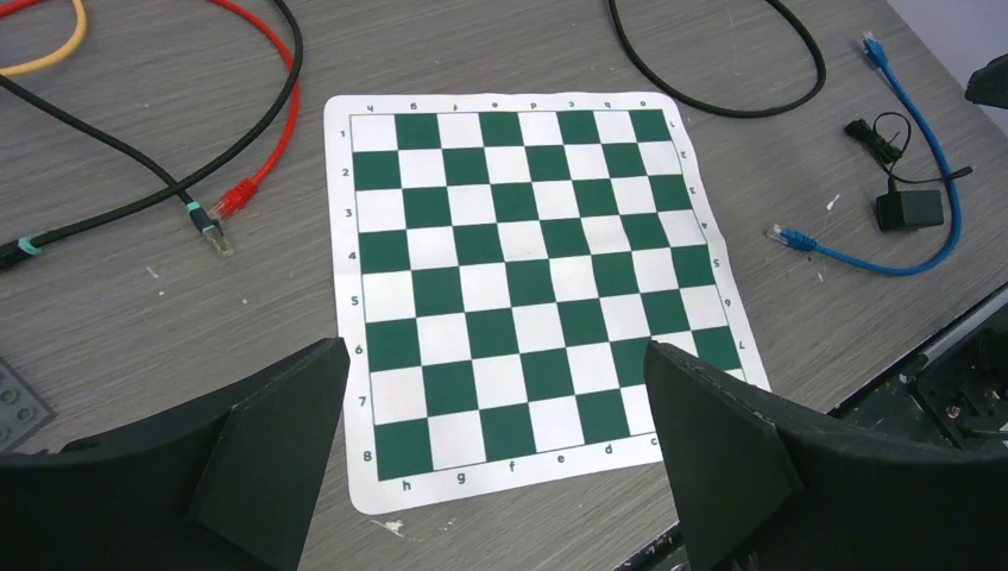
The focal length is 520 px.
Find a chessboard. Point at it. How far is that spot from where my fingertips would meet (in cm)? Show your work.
Where the fingertips would meet: at (492, 350), depth ≈ 14.9 cm
Chessboard: at (530, 256), depth ≈ 42.1 cm
Ahead = object depth - fingertip depth = 42.1 - 14.9 = 27.2 cm
Right of the fingertips ≈ 2.5 cm
Down from the fingertips ≈ -4.3 cm
Total distance = sqrt(ahead^2 + right^2 + down^2) = sqrt(27.2^2 + 2.5^2 + (-4.3)^2) = 27.7 cm
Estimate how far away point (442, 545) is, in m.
0.34
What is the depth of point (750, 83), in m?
0.54
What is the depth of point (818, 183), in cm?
51.2
